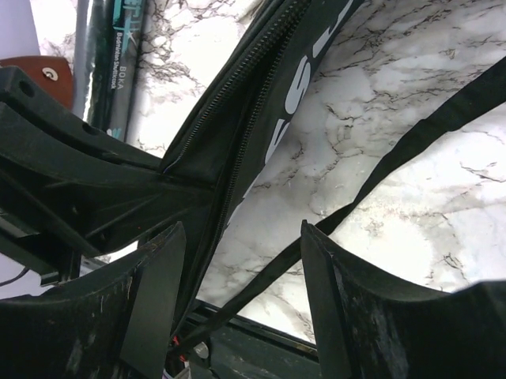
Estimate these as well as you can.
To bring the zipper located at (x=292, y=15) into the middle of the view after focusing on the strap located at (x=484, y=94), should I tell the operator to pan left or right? left
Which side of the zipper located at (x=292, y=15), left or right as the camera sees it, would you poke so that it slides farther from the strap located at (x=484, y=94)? right
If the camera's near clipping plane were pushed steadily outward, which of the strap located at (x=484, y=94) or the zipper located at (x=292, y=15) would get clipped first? the zipper
